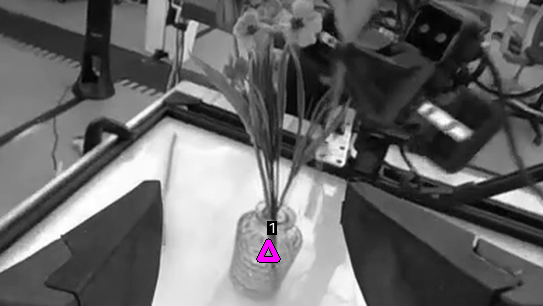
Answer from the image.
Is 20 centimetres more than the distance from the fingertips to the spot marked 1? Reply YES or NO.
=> NO
